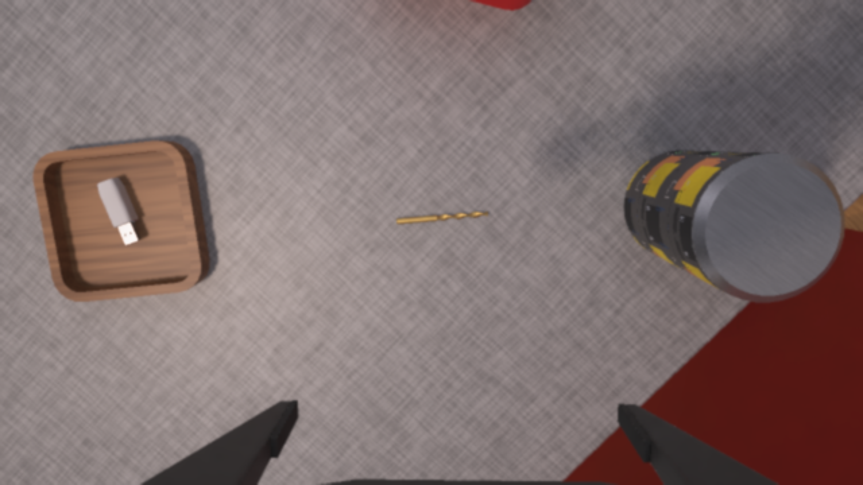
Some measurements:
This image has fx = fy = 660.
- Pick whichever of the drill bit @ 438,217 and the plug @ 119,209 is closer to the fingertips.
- The drill bit.
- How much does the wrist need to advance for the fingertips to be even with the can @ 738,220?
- 4.6 inches.
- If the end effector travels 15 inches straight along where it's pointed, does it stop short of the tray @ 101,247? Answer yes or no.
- No.
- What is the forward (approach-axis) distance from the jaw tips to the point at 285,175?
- 9.5 inches.
